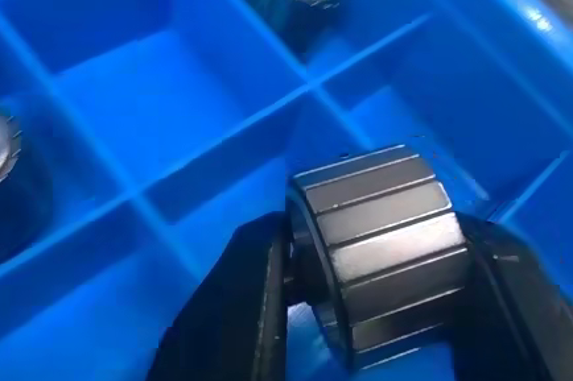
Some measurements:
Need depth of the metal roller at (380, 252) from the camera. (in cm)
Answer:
Along the camera's viewing axis, the metal roller at (380, 252) is 7.5 cm out.
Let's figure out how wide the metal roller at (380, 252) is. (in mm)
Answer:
A grasp on the metal roller at (380, 252) requires a jaw opening of about 28 mm.
